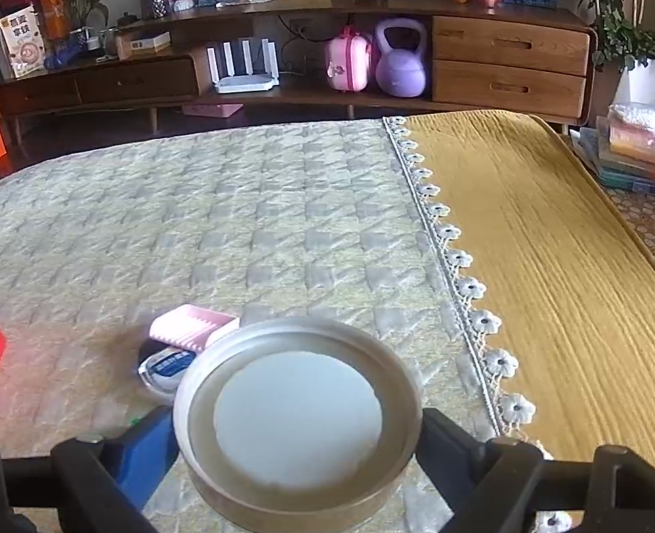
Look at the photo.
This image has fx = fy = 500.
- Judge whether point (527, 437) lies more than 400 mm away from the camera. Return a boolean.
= False
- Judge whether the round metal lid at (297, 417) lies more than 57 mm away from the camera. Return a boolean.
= True
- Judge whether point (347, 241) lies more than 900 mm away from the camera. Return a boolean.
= False
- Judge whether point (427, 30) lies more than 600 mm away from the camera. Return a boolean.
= True
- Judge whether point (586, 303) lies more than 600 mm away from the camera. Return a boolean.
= False
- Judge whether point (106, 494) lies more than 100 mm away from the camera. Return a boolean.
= False
